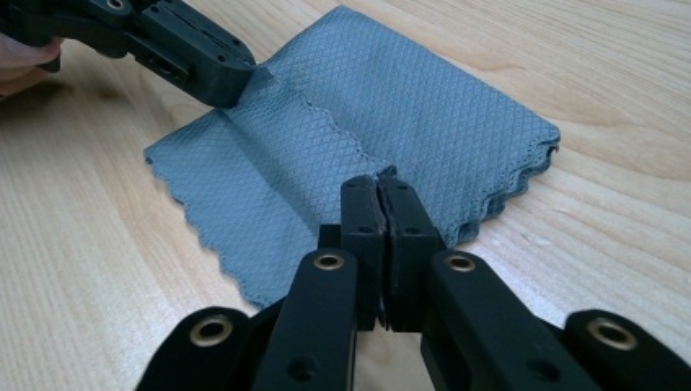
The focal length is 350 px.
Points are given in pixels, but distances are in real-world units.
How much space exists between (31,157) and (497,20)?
9.64 inches

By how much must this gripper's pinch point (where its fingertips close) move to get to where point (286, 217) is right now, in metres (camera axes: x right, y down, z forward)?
(-0.030, -0.001, 0.013)

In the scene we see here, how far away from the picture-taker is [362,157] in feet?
0.393

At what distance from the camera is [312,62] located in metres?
0.157

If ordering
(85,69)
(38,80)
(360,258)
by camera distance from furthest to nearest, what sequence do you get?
(85,69), (38,80), (360,258)

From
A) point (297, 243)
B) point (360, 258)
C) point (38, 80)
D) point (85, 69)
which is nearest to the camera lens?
point (360, 258)

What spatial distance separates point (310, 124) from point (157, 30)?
62 mm

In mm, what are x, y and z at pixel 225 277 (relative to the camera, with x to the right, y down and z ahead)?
(-40, 28, 120)

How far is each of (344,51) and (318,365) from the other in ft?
0.461

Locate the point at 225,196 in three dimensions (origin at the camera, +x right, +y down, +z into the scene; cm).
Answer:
(-4.6, 0.0, 13.7)

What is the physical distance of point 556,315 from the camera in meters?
0.106

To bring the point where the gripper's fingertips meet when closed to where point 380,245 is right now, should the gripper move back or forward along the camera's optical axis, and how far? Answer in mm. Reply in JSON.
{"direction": "back", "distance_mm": 36}

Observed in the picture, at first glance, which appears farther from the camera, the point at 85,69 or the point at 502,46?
the point at 85,69

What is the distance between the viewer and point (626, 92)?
5.80 inches

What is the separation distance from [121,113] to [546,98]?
20.4cm

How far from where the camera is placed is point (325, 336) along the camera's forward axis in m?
0.052

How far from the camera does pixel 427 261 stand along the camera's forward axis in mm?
76

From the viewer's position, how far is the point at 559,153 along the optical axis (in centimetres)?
13.5

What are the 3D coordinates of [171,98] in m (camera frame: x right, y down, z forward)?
(-0.089, -0.051, 0.182)

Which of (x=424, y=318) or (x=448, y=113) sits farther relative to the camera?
(x=448, y=113)

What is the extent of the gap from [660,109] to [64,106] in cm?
28.3

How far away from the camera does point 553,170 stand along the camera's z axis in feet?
0.433

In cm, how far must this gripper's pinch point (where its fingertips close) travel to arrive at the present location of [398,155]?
2.9

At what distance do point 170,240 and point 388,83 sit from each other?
107mm

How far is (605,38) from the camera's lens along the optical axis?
0.166m

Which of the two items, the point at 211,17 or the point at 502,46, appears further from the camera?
the point at 211,17

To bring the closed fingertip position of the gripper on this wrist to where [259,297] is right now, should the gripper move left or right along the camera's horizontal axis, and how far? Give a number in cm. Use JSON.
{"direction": "left", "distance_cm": 3.4}
